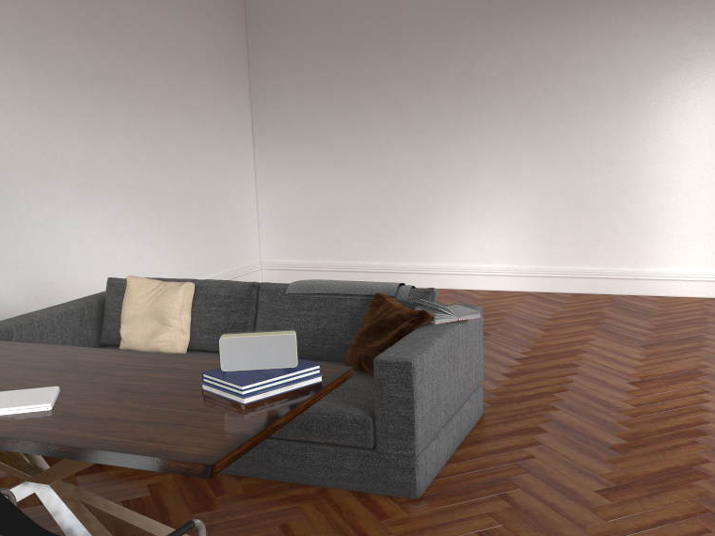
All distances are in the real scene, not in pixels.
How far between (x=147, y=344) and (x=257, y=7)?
17.1 ft

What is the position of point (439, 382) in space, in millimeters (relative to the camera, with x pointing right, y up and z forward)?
(397, -551, 4009)

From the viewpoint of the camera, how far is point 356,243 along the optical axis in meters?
9.07

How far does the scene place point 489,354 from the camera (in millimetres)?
6098

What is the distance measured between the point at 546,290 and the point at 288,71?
3597mm

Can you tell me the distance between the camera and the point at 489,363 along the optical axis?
19.3 feet

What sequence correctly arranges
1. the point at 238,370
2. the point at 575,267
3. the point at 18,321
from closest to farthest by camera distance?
the point at 238,370 → the point at 18,321 → the point at 575,267

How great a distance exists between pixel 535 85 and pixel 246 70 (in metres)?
3.17

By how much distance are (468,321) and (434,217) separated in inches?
169

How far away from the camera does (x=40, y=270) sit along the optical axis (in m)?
6.41

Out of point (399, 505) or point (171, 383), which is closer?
point (171, 383)

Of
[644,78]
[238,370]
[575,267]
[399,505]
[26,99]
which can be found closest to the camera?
[238,370]

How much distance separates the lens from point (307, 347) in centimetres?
476

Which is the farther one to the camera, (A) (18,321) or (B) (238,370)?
(A) (18,321)

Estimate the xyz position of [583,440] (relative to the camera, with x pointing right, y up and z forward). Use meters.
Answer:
(1.19, -0.91, 4.36)

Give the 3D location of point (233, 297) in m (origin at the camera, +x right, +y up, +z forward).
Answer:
(-0.74, -0.18, 5.01)

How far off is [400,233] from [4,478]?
17.6 feet

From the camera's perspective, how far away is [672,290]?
787cm

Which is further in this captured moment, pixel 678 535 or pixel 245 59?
pixel 245 59

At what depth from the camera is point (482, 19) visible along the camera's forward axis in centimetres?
818

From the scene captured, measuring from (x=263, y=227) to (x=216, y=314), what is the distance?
4.53m

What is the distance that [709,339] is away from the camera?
6.27m

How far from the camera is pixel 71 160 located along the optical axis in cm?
669
